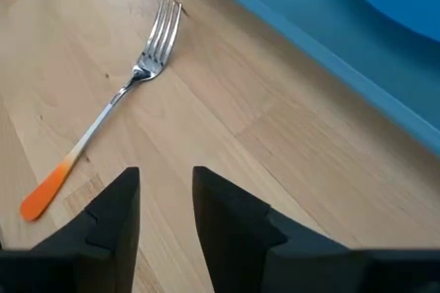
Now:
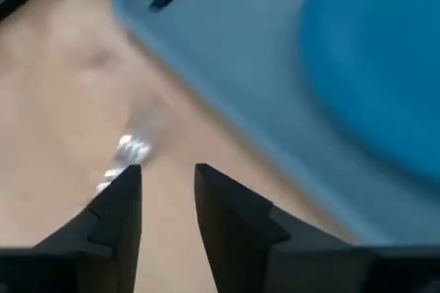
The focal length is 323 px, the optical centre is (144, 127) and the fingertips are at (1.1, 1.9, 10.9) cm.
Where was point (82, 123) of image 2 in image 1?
[104, 33]
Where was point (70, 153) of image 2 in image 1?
[93, 62]
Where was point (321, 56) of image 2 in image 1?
out of view
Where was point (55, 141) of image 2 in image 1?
[77, 51]
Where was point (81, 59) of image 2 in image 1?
out of view
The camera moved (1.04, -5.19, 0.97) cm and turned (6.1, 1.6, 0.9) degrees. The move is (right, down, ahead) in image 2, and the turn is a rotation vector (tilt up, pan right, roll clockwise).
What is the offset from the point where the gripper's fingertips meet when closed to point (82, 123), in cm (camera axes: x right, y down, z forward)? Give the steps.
In image 1: (104, 33)
Lens distortion: small
Corrected for the turn = (104, 33) rotated by (-6.1, -1.6, -0.9) degrees = (95, 70)
Disparity in y = 70 − 123 = -53 px
Pixels from centre = 70 − 127 = -57 px
Depth = (focal length × move down − pixels from centre × move ahead) / disparity = (323 × (-5.19) − (-57) × 0.97) / (-53) = (-1676.37 − (-55.29)) / (-53) = -1621.08 / (-53) = 30.6 cm
Right of the camera = (x − centre x) × depth / focal length = (82 − 144) × 30.6 / 323 = -5.9 cm
Down from the camera = (y − centre y) × depth / focal length = (123 − 127) × 30.6 / 323 = -0.4 cm
Offset = (right, down, depth) − fingertips = (-5.9, -0.4, 30.6) − (1.1, 1.9, 10.9) = (-7.0, -2.3, 19.7) cm
Between the fingers? no
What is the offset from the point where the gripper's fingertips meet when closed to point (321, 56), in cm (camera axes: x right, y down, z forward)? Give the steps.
In image 1: out of view, so can't triangulate
Estimated depth ≈ 22.6 cm
Right of the camera = (x − centre x) × depth / focal length = (321 − 144) × 22.6 / 323 = 12.4 cm
Down from the camera = (y − centre y) × depth / focal length = (56 − 127) × 22.6 / 323 = -5.0 cm
Offset = (right, down, depth) − fingertips = (12.4, -5.0, 22.6) − (1.1, 1.9, 10.9) = (11.3, -6.9, 11.7) cm
Between the fingers? no
